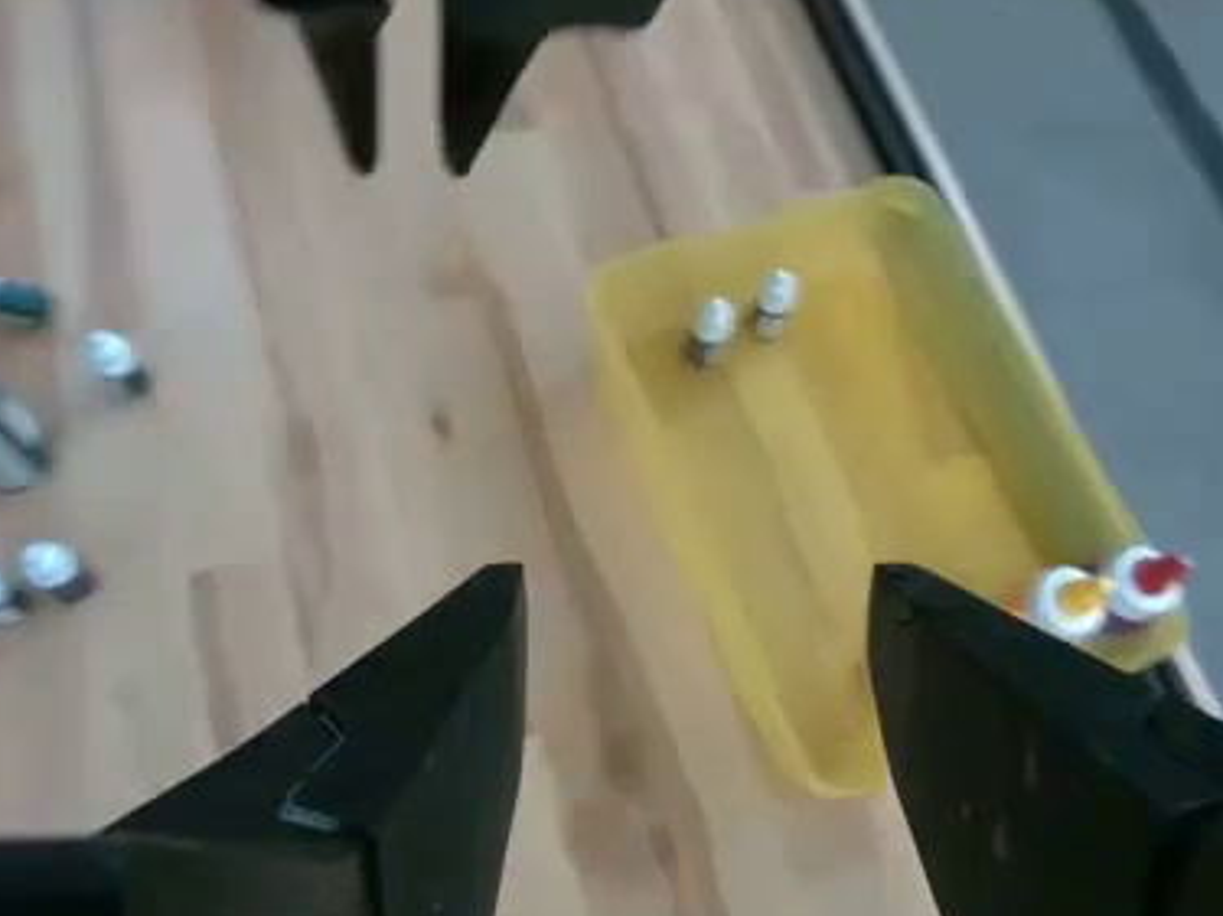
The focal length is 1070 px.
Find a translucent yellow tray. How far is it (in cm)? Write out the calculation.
Location: (869, 444)
Edges: (678, 560), (1044, 365)
Size in pixels = sqrt((1044 - 678)^2 + (560 - 365)^2) = 415 px
Physical size: about 20.3 cm
Distance from the camera = focal length * physical size / size in pixels = 1070 * 20.3 / 415 = 52.3 cm
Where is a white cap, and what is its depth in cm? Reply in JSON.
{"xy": [715, 314], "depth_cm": 51.3}
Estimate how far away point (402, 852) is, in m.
0.06
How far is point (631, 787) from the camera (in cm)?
46.1
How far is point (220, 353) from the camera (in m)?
0.52
